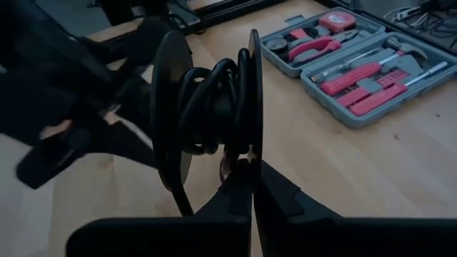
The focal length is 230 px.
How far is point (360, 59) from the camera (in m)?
0.374
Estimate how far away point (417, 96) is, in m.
0.329
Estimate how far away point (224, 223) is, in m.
0.035
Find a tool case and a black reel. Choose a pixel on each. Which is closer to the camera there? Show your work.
Tool case: at (403, 68), depth ≈ 35.0 cm
Black reel: at (207, 111), depth ≈ 10.5 cm
Depths: 10.5 < 35.0
Closer to the camera: black reel
